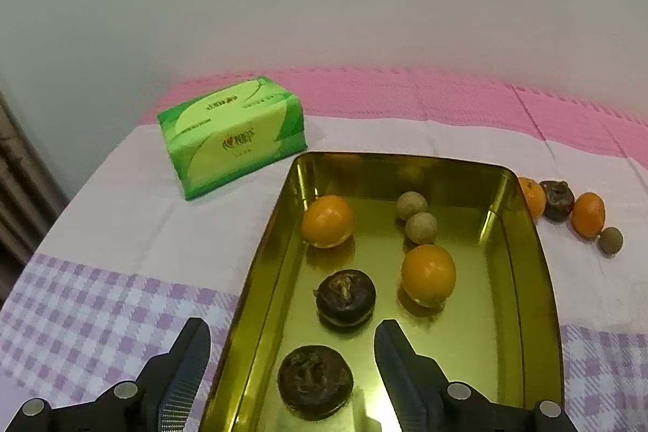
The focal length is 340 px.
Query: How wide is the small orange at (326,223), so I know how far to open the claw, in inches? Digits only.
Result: 1.4
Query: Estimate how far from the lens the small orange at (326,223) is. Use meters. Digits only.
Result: 0.229
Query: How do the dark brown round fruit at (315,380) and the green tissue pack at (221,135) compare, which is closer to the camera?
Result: dark brown round fruit
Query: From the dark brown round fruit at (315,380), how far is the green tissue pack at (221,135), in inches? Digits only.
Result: 8.5
